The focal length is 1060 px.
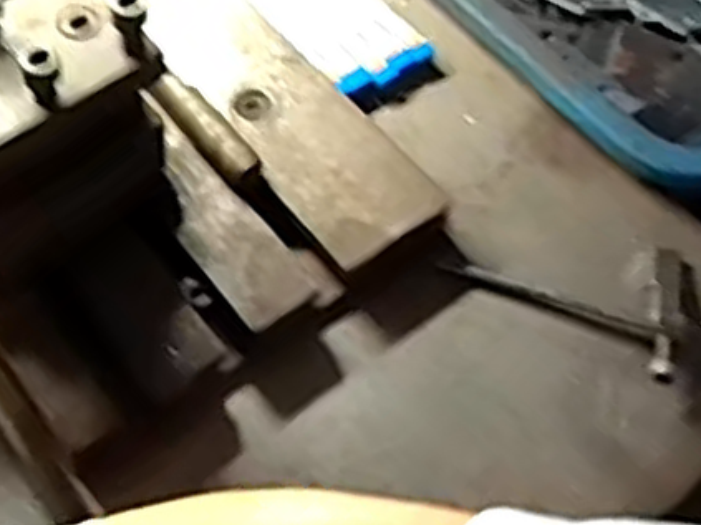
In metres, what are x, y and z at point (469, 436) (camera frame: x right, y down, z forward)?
(0.046, 0.069, 0.458)

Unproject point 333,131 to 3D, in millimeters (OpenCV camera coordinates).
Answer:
(-9, -62, 499)

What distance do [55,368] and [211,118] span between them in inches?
5.25

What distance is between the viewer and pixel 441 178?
1.717 feet

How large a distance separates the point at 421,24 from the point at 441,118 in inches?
2.63

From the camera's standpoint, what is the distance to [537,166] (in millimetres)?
532

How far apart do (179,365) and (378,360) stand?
89 mm

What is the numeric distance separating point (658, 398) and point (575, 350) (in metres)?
0.037

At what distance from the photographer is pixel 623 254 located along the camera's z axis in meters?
0.512

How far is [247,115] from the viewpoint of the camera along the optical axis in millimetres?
499

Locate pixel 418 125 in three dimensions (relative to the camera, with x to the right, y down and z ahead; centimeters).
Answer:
(3.2, -7.0, 53.7)

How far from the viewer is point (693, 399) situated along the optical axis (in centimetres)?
47.3

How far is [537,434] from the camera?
18.21 inches

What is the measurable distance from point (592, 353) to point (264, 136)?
171 millimetres

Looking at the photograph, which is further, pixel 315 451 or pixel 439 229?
pixel 439 229

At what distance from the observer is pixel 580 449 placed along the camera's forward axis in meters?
0.461

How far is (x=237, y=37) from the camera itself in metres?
0.520

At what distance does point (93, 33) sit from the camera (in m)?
0.397

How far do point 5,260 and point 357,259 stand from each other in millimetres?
148

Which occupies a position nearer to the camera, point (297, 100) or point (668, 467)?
point (668, 467)
